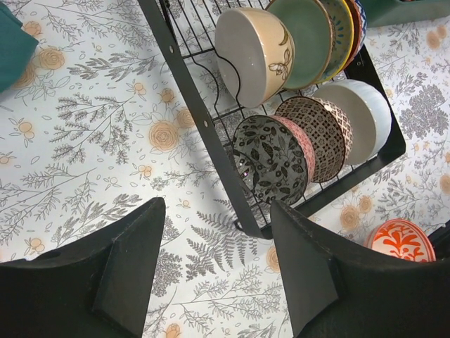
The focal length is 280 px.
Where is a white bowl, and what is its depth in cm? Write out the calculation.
Pixel: (364, 105)
Endpoints: (341, 81), (376, 153)
Size in the image = √((376 − 341)² + (153 − 81)²) = 80 px
Physical size ≈ 10.0 cm
Depth = focal length × physical size ÷ size in the image = 280 × 10.0 ÷ 80 = 35.0 cm
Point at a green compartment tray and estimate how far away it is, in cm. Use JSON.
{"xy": [382, 12], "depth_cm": 45.1}
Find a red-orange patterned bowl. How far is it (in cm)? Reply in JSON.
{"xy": [399, 239], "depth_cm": 40.4}
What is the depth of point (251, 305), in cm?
37.9
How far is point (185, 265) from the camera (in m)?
0.355
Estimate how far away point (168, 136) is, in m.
0.365
